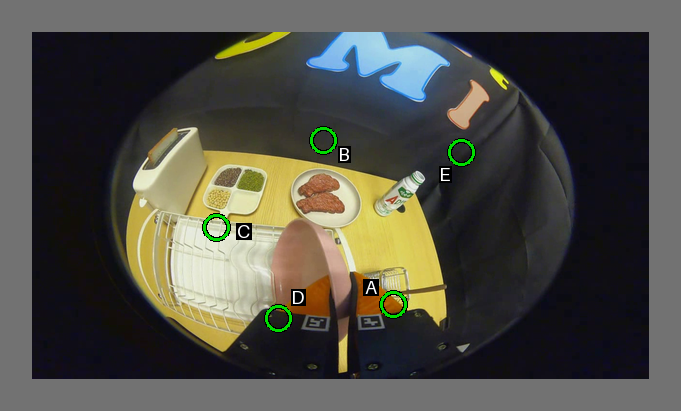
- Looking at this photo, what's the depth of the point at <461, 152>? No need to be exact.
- 51cm
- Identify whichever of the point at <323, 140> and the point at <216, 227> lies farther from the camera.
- the point at <323, 140>
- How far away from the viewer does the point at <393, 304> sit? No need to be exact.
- 8cm
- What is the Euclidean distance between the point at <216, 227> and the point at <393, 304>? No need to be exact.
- 36cm
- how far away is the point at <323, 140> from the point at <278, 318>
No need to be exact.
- 49cm
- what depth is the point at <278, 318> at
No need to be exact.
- 6cm
